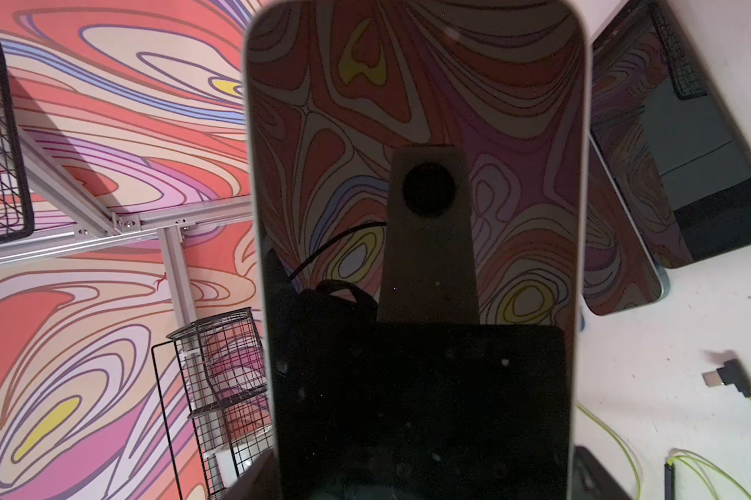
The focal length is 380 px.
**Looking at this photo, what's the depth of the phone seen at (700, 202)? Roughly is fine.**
22 cm

